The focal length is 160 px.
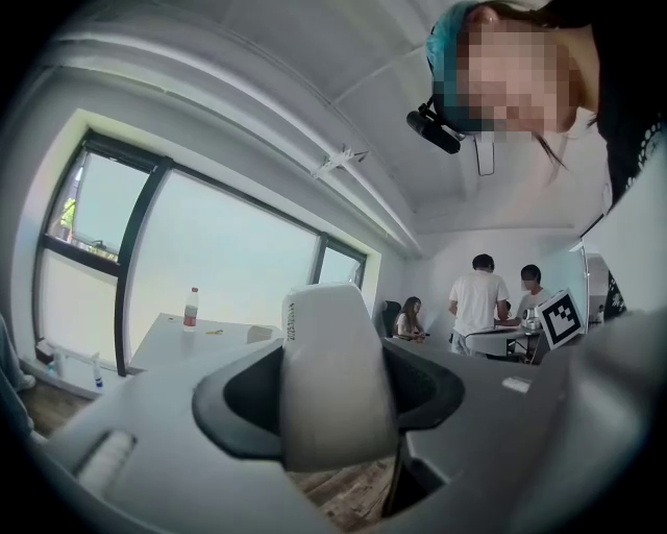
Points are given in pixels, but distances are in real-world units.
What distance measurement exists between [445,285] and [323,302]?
2930 millimetres

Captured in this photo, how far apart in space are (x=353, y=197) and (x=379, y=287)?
139.0 cm

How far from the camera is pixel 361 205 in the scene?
4.893ft

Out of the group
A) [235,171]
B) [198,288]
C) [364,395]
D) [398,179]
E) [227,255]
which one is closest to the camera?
[364,395]

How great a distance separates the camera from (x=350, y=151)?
0.86 meters

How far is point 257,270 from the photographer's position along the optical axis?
139.2cm

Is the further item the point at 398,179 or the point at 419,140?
the point at 398,179

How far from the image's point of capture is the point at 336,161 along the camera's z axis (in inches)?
38.02

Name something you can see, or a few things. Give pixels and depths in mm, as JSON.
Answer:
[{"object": "packet", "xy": [330, 375], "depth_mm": 80}]

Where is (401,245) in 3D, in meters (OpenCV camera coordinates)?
(1.070, -0.303, 2.333)

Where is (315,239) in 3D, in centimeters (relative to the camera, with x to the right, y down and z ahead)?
(-21.7, -31.0, 187.5)

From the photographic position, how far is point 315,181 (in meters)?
1.31

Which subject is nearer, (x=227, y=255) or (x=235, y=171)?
(x=235, y=171)

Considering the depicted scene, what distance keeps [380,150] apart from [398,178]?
69.8 cm

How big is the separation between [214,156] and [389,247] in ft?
8.02

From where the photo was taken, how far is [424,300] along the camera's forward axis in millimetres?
2478

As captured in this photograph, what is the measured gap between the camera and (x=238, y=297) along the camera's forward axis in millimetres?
1260

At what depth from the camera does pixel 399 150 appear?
1.93 meters
